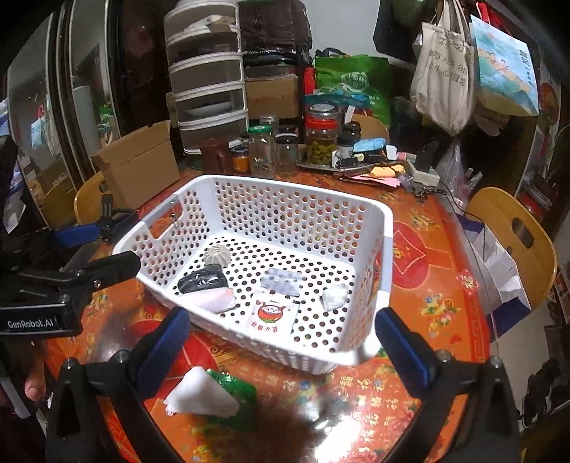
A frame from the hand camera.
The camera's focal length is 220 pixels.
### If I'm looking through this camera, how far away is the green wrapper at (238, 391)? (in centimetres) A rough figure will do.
about 19 cm

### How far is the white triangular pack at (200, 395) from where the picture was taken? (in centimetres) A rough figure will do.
about 18 cm

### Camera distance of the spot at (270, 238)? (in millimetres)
about 371 mm

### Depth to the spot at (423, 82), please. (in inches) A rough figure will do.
about 18 in

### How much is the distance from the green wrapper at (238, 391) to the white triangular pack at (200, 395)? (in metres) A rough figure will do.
about 0.04 m

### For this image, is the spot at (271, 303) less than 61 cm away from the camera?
yes

